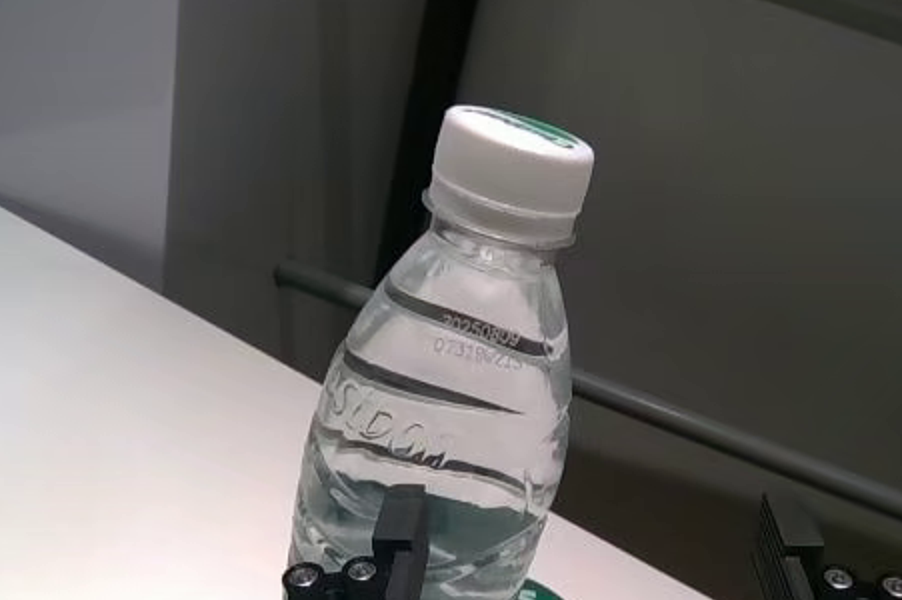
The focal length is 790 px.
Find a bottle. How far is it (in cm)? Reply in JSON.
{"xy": [445, 399], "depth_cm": 14.1}
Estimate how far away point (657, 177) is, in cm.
76.7
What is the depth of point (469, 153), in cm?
13.0
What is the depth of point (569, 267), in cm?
83.2
